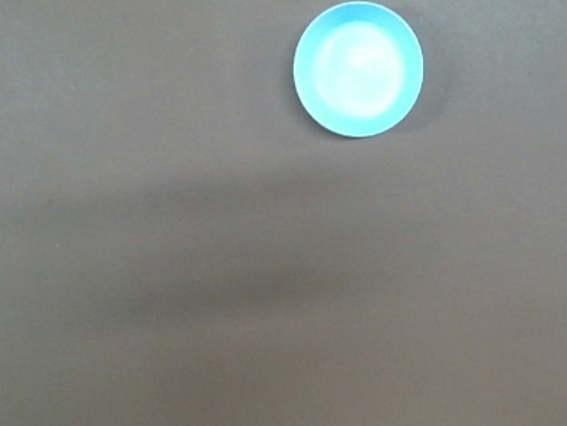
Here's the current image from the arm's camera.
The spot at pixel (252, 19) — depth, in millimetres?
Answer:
around 568 millimetres
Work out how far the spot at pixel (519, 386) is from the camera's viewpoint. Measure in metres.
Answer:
around 0.608 metres
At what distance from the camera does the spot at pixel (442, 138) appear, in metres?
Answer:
around 0.565 metres
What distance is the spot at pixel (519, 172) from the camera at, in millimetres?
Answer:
around 560 millimetres
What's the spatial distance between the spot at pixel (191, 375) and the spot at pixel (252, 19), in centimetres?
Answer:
around 39.6 centimetres
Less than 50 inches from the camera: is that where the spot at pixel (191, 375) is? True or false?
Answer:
true
